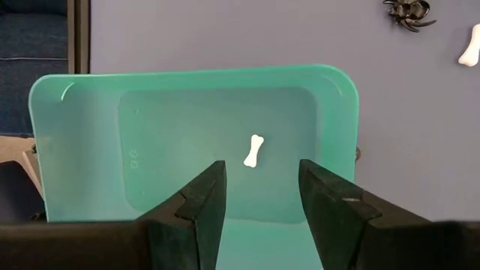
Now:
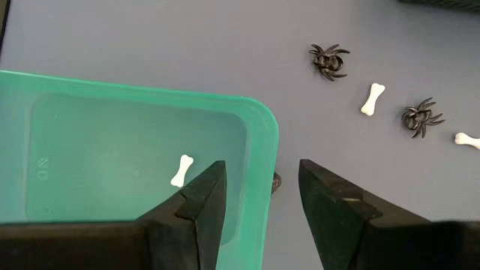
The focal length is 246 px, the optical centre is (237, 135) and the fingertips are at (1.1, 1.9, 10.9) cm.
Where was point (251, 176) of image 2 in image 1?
[326, 151]
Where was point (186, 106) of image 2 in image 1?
[251, 86]
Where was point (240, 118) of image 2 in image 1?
[308, 91]
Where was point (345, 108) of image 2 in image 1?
[437, 61]
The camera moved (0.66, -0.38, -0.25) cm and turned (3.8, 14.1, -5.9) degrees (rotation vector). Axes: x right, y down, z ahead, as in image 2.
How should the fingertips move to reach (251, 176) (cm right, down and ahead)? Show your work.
Match in image 1: (326, 151)
Lens distortion: small
With the camera's turn undone = (326, 151) rotated by (-3.8, -14.1, 5.9) degrees = (260, 172)
Shift in x = 260 - 251 = 9 px, too small to triangulate
Depth by eye ≈ 19.1 cm
Right of the camera = (x - centre x) × depth / focal length = (251 - 237) × 19.1 / 246 = 1.1 cm
Down from the camera = (y - centre y) × depth / focal length = (176 - 135) × 19.1 / 246 = 3.2 cm
From the fingertips = (right, down, depth) - fingertips = (1.1, 3.2, 19.1) - (1.1, 1.9, 10.9) = (0.0, 1.3, 8.2) cm
Between the fingers? no
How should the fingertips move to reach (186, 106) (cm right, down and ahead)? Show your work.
Match in image 1: (251, 86)
Lens distortion: small
With the camera's turn undone = (251, 86) rotated by (-3.8, -14.1, 5.9) degrees = (194, 101)
Shift in x = 194 - 186 = 8 px, too small to triangulate
Depth by eye ≈ 18.9 cm
Right of the camera = (x - centre x) × depth / focal length = (186 - 237) × 18.9 / 246 = -3.9 cm
Down from the camera = (y - centre y) × depth / focal length = (106 - 135) × 18.9 / 246 = -2.2 cm
From the fingertips = (right, down, depth) - fingertips = (-3.9, -2.2, 18.9) - (1.1, 1.9, 10.9) = (-5.0, -4.1, 8.0) cm
Between the fingers? no
